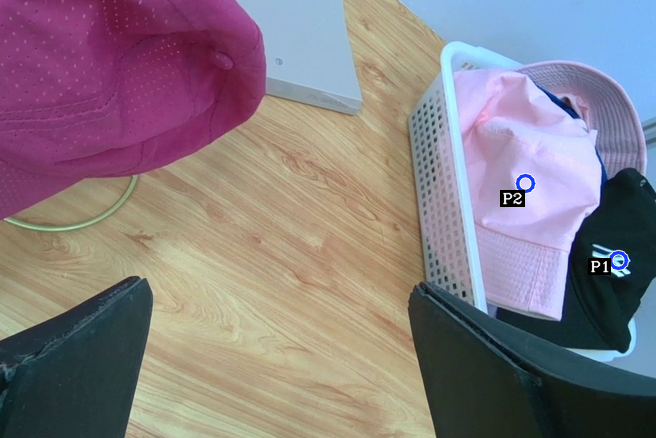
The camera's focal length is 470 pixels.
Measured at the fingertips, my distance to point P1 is 420 mm.
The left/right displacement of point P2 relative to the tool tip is 225 mm right.
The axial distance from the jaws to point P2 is 235 mm.
